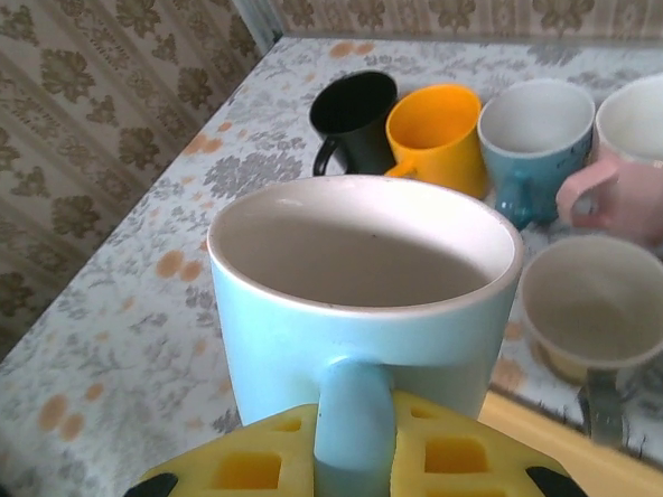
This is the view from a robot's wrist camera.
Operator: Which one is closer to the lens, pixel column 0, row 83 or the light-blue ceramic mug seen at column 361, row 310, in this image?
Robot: The light-blue ceramic mug seen at column 361, row 310
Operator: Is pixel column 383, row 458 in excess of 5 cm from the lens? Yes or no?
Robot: Yes
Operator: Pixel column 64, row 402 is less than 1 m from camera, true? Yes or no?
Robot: Yes
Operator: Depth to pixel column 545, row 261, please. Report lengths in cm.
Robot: 26.5 cm
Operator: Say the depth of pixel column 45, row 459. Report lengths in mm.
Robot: 448 mm
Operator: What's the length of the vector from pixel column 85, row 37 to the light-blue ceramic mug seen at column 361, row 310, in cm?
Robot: 68.2 cm
